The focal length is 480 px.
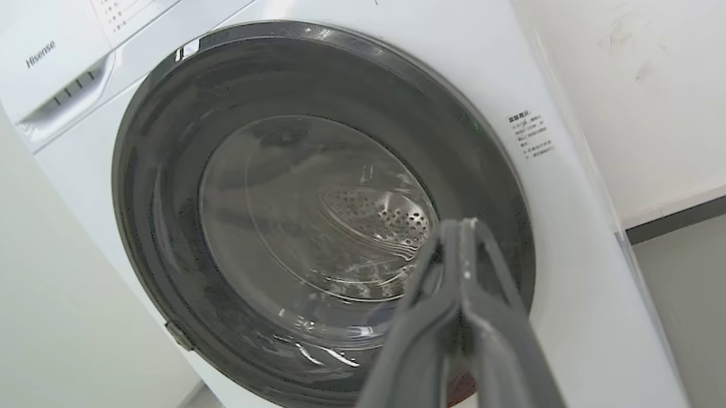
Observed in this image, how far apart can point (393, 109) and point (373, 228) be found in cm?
18.6

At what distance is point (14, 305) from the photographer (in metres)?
1.277

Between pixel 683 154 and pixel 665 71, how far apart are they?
7.29 inches

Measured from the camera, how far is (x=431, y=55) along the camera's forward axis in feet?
1.416

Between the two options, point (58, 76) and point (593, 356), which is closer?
point (593, 356)

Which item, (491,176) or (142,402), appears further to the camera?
(142,402)

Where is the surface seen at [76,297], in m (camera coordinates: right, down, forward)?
(-0.741, 0.247, 1.384)

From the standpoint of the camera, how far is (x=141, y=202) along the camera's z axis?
0.592m

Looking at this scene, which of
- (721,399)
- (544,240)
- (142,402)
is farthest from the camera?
(142,402)

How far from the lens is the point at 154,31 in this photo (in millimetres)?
530

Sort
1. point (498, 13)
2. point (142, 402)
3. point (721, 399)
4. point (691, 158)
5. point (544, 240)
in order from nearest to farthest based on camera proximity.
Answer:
1. point (498, 13)
2. point (544, 240)
3. point (721, 399)
4. point (691, 158)
5. point (142, 402)

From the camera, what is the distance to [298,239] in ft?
2.049

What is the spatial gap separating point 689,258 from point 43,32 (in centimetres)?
110.3

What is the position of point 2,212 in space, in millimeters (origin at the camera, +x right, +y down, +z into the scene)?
(-874, 20, 1315)

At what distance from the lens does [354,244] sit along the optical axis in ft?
1.967

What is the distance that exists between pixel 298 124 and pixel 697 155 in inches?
34.26

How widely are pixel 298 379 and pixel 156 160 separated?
311mm

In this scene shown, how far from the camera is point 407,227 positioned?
1.831 ft

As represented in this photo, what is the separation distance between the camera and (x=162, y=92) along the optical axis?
1.686ft

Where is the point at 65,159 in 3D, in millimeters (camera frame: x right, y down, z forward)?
(-352, -54, 637)

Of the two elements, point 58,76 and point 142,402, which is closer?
point 58,76

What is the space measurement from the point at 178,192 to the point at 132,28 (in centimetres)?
17.9

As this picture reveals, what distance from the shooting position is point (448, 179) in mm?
447
